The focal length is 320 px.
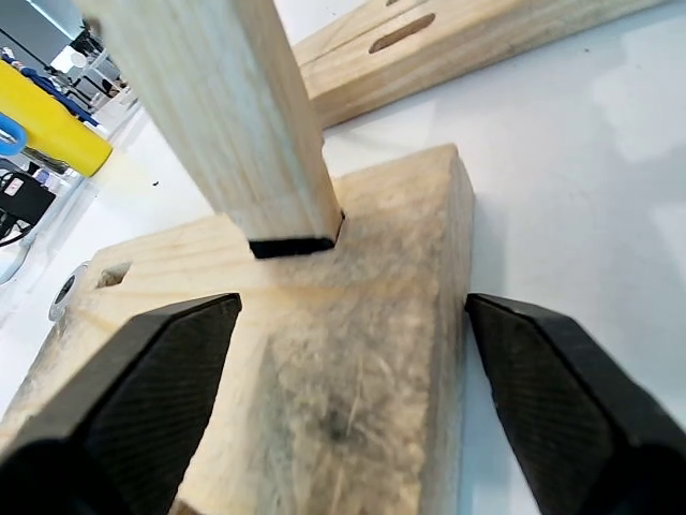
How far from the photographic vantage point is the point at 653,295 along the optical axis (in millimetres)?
84

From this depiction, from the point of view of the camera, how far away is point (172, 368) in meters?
0.066

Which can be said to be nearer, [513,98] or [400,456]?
[400,456]

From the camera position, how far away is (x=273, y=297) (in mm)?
105

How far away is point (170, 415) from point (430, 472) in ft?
0.180

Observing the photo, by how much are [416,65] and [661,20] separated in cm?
9.8

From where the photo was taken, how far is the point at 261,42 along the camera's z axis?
79 mm

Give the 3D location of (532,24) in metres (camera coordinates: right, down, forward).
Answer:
(0.078, -0.110, 0.138)

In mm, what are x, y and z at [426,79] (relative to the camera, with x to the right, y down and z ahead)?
(39, -104, 168)

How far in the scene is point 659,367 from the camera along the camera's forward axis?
0.077 m

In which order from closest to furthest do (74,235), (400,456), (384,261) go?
(400,456)
(384,261)
(74,235)

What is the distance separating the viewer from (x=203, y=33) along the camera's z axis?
0.076 meters

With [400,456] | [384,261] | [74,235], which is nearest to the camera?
[400,456]

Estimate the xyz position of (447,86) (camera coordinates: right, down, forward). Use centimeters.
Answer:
(5.1, -10.0, 16.8)

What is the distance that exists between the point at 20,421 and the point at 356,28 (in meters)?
0.286

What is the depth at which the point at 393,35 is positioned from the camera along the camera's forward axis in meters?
0.178

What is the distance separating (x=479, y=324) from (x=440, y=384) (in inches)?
0.75

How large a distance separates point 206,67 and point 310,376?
85 mm

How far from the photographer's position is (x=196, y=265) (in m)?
0.144

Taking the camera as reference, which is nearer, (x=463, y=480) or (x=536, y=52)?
(x=463, y=480)

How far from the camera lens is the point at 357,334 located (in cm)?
8.5

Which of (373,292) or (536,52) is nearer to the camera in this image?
(373,292)

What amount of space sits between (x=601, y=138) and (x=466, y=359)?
92 millimetres
